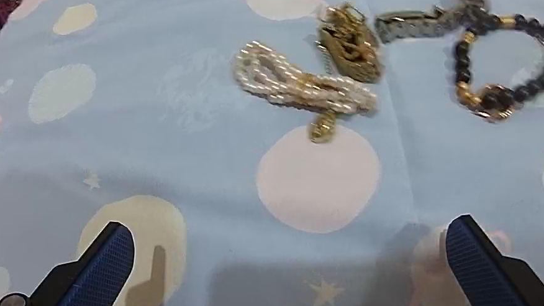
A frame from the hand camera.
<question>If you're looking at the silver watch near (436, 17) in the image and want to look at the gold watch near (349, 51) next, which way do you shift your gaze, left or right?</question>
<answer>left</answer>
<question>To help someone find the silver watch near (436, 17), should I tell them to look left of the gold watch near (349, 51) in the image?</question>
<answer>no</answer>
